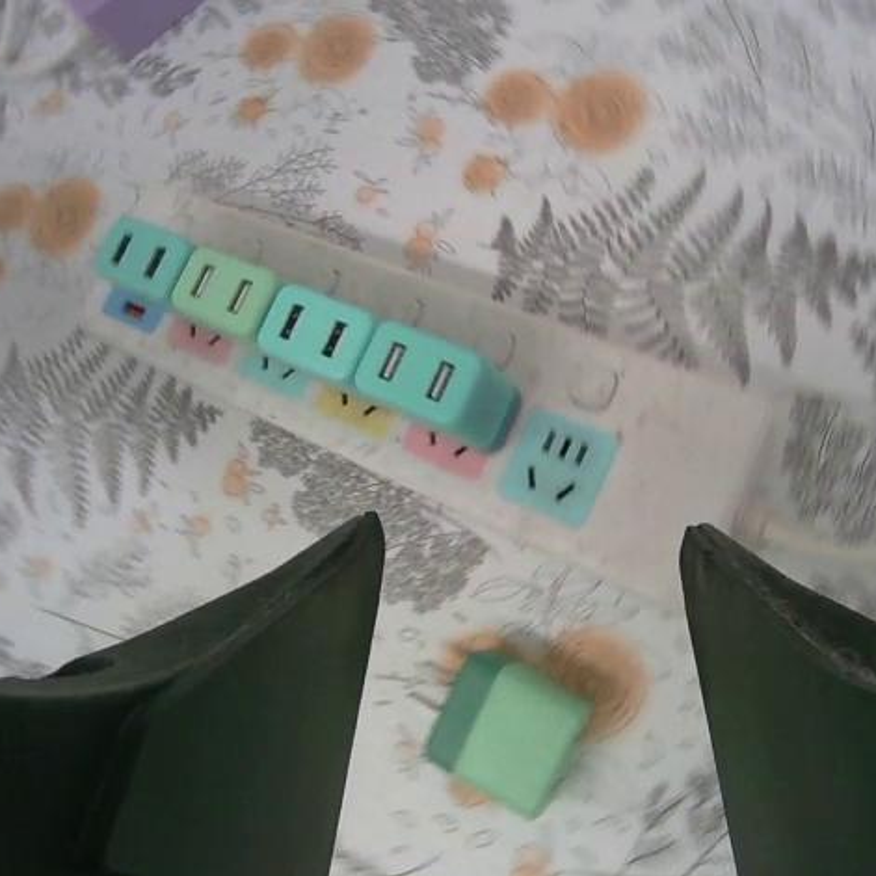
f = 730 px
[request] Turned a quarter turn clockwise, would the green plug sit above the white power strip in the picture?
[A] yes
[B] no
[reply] A
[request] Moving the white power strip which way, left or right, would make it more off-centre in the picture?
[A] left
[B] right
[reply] B
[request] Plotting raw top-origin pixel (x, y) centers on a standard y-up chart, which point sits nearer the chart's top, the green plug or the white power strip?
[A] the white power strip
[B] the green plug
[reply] B
